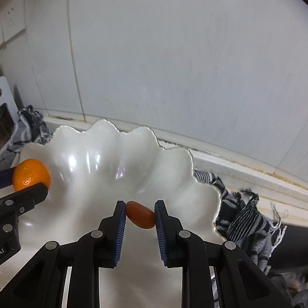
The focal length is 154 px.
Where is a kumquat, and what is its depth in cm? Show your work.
Position in the image: (140, 214)
Endpoints: (135, 224), (145, 206)
Size in the image = √((145 - 135)² + (224 - 206)²) = 21 px
Physical size ≈ 1.6 cm
Distance from the camera = focal length · physical size / size in the image = 154 · 1.6 / 21 = 11.7 cm
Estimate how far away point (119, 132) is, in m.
0.212
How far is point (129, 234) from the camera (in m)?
0.173
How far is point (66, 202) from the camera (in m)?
0.194
